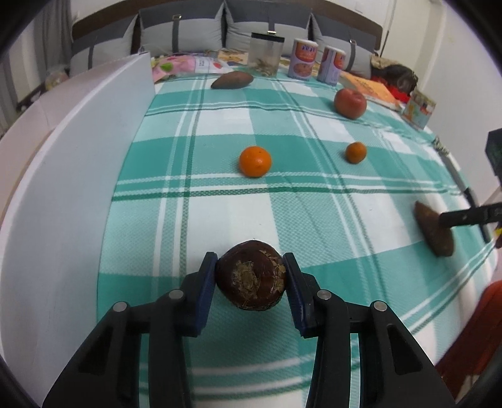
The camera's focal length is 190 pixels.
Which direction should the round dark brown fruit near (250,274) be pushed, away from the camera or toward the camera, so it ends up the same distance from the lens as the small orange fruit near (255,160)?
away from the camera
Suppose a robot drags the apple a little to the left. Relative to the image, is that toward the centre or away from the centre?
toward the centre
From the camera's view, the round dark brown fruit near (250,274) is on which side of the apple: left or right?
left
Applying a synthetic depth-of-field filter focused right near the lens, which would lose more detail, the small orange fruit near (255,160) or the apple?
the apple
